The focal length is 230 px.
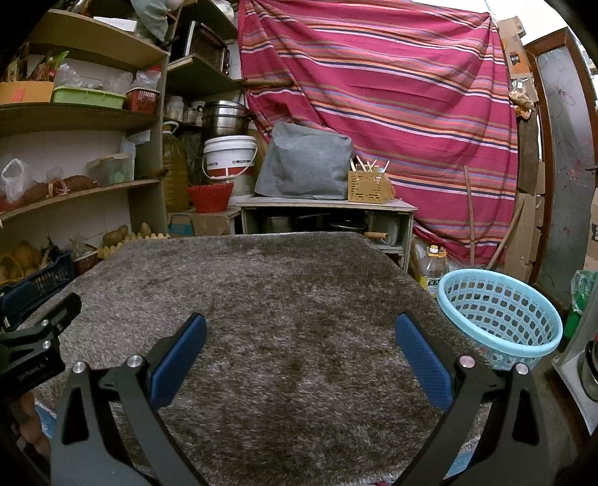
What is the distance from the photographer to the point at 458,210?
1.182 meters

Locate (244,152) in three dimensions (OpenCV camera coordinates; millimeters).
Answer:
(-294, -487, 1120)

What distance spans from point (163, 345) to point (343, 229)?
960mm

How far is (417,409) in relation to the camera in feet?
0.439

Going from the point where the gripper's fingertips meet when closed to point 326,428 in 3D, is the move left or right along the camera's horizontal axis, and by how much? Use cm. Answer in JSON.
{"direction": "right", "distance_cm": 1.8}

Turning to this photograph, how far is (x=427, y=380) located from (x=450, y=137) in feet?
4.893

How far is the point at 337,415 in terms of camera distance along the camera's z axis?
143 millimetres

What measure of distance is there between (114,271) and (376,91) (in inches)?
56.67

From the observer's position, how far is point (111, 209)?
2.676 feet

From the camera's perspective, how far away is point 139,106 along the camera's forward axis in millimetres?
641

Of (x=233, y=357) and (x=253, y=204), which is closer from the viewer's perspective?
(x=233, y=357)

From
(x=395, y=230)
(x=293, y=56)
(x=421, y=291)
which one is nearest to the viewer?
(x=421, y=291)

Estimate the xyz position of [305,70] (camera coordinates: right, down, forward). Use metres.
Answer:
(0.029, -1.019, 1.063)

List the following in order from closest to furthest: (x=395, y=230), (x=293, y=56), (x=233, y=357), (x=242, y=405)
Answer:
(x=242, y=405)
(x=233, y=357)
(x=395, y=230)
(x=293, y=56)

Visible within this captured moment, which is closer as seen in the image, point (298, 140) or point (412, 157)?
point (298, 140)

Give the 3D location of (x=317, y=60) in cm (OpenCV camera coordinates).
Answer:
(9.8, -109.4, 103.3)

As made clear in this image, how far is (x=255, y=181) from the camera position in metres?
1.245

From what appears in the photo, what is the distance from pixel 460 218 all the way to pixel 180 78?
5.949 feet

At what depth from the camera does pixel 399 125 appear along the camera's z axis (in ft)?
3.612

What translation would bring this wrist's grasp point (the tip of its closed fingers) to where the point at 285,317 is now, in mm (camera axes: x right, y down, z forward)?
(-20, 55, 153)

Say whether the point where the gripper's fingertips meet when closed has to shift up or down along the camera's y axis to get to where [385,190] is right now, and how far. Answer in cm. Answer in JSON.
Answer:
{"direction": "up", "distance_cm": 27.2}

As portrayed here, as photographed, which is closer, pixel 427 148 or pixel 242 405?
pixel 242 405

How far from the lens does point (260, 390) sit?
0.170 meters

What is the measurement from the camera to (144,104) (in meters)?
0.664

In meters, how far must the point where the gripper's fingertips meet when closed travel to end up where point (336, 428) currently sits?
0.104

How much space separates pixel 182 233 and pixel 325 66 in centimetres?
120.2

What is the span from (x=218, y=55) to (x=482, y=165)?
180.1 cm
